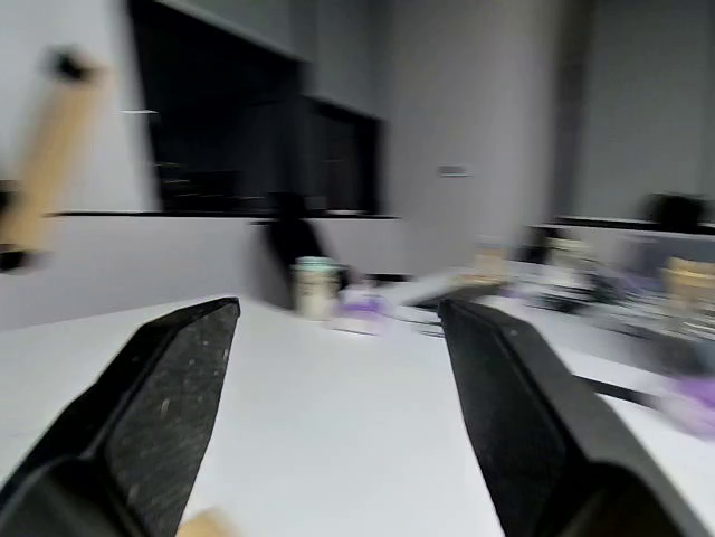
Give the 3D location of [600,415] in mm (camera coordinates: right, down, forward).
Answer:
(40, 21, 55)

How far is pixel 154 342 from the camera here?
6.5 centimetres

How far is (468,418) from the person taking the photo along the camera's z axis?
8.0cm

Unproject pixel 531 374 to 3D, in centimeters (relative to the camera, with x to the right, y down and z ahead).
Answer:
(3.1, 1.5, 5.9)

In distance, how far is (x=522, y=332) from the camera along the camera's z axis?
0.225 ft

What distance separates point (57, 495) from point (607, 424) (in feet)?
0.274

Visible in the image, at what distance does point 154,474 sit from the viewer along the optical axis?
0.060m

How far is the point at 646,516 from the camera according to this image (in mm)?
43

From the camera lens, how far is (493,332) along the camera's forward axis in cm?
6.8

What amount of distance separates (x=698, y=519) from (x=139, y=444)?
0.081 m

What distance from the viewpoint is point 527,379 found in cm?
5.9

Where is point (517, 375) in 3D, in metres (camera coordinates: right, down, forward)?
(0.029, 0.016, 0.060)

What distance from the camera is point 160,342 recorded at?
6.5 cm

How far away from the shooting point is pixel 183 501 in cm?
6.9
